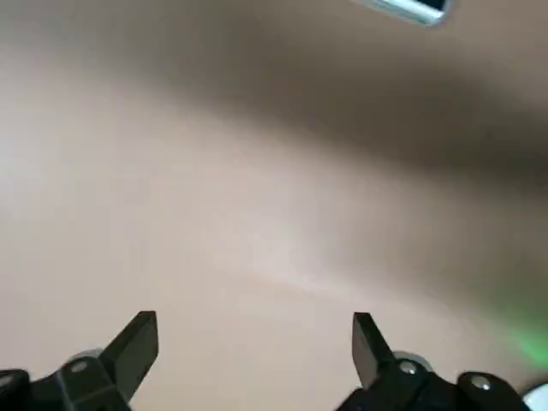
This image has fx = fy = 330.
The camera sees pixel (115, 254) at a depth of 42.6 centimeters.
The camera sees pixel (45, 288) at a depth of 42.8 centimeters.
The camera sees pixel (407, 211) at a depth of 44.9 centimeters.
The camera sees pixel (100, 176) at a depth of 40.0 centimeters.
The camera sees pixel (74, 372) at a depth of 9.4 centimeters.
